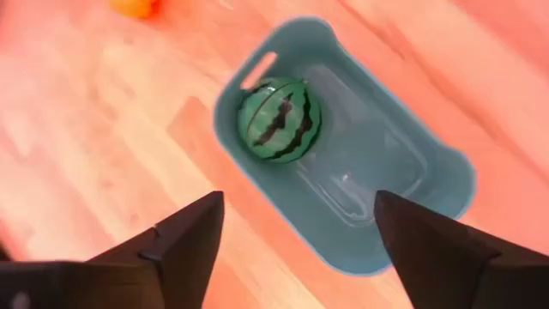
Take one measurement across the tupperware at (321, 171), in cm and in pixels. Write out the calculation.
Physical size ~ 10.6 cm
Edges: (281, 214), (394, 96)
Size in pixels = sqrt((394 - 281)**2 + (214 - 96)**2) = 163 px
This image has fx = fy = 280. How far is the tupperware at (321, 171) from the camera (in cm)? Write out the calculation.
Distance from the camera = focal length * physical size / size in pixels = 280 * 10.6 / 163 = 18.2 cm
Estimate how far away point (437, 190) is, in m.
0.183
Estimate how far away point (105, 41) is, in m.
0.280
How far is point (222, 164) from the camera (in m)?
0.252
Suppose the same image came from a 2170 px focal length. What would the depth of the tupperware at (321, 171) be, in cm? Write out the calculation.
Distance from the camera = focal length * physical size / size in pixels = 2170 * 10.6 / 163 = 141.1 cm
